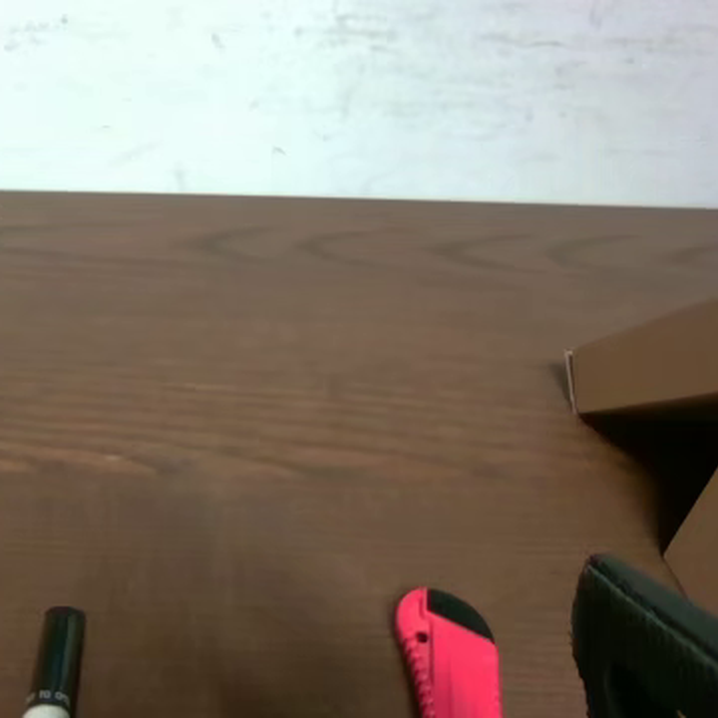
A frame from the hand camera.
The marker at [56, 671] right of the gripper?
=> No.
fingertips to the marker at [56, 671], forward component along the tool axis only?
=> 3.4 in.
